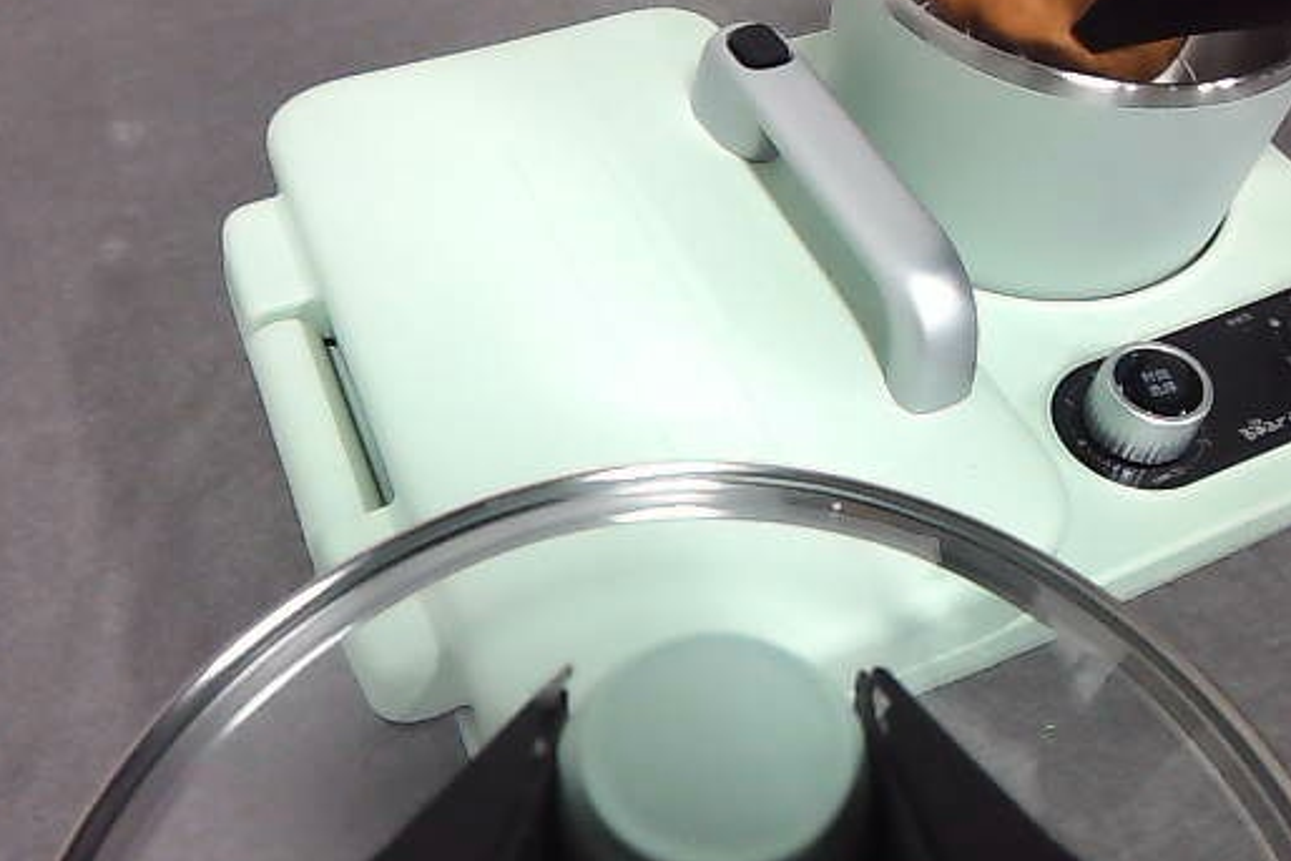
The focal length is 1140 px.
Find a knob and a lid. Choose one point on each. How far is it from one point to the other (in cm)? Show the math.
Knob: pixel (1151, 392), depth ≈ 34.1 cm
Lid: pixel (1066, 736), depth ≈ 34.1 cm
Gap in the image plane ≈ 10.6 cm
Depth gap = 34.1 - 34.1 = 0.0 cm
Total distance = √(gap in the image plane² + depth gap²) = √(10.6² + 0.0²) = 10.6 cm
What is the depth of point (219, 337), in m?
0.433
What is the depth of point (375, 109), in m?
0.380
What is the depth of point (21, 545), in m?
0.377
